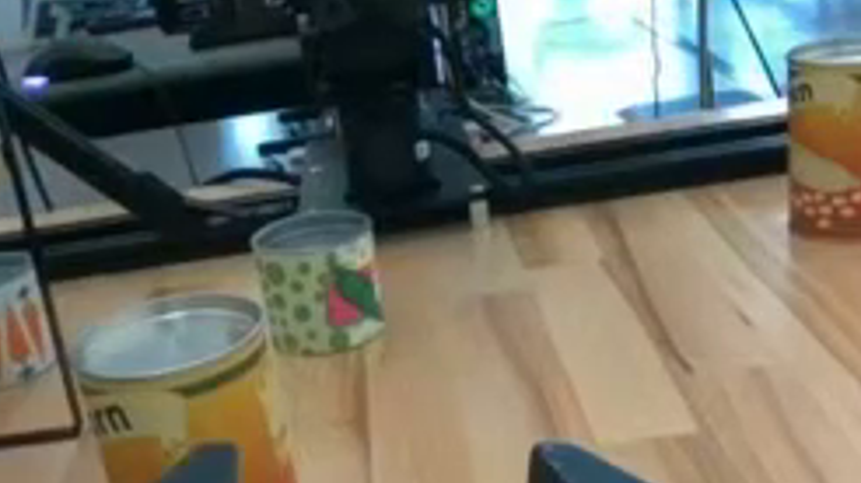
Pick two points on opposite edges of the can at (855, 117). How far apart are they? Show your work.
Real size: about 10.4 cm
Edges: (855, 40), (855, 236)
Size in the image = 236 - 40 = 196 px
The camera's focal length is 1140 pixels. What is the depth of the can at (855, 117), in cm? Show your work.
Depth = focal length * real size / size in the image = 1140 * 10.4 / 196 = 60.5 cm
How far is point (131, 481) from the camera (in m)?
0.37
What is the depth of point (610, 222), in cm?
71.1
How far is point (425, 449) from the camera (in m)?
0.49
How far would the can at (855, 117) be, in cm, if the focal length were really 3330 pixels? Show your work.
Depth = focal length * real size / size in the image = 3330 * 10.4 / 196 = 176.7 cm
